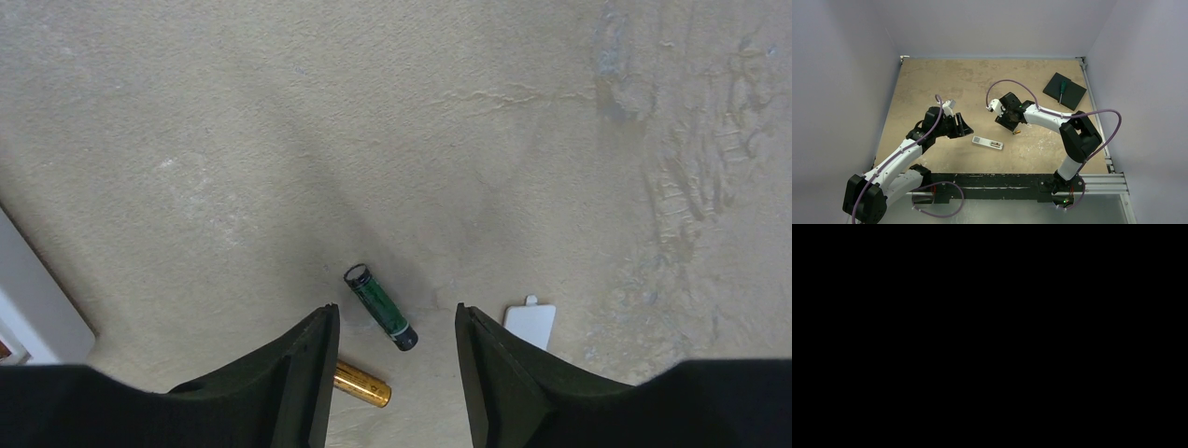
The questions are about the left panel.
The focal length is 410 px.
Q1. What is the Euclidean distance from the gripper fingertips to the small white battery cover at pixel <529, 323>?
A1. Roughly 7.2cm

